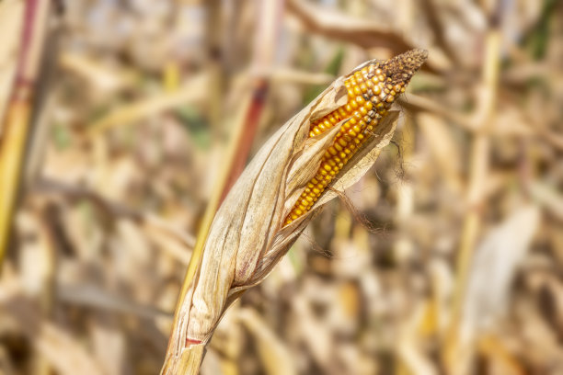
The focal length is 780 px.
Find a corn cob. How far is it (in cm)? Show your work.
Location: (357, 118)
Edge pixels: (285, 224), (412, 50)
Apparent size = sqrt((412 - 285)^2 + (224 - 50)^2) = 215 px
Real size ≈ 12.5 cm
Depth = focal length * real size / apparent size = 780 * 12.5 / 215 = 45.3 cm
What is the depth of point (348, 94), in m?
0.46
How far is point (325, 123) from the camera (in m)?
0.48
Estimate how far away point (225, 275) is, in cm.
47.1
